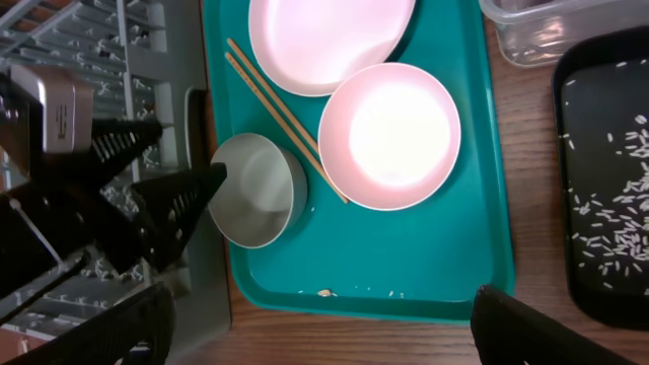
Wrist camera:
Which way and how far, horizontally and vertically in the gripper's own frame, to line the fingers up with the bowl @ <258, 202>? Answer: left 0.078 m / down 0.115 m
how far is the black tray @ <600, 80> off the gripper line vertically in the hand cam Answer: up 0.039 m
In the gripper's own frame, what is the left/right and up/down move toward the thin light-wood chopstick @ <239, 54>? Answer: left 0.102 m / up 0.046 m
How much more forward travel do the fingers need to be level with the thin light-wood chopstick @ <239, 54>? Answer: 0.353 m
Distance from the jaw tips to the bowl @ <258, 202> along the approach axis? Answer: 0.275 m
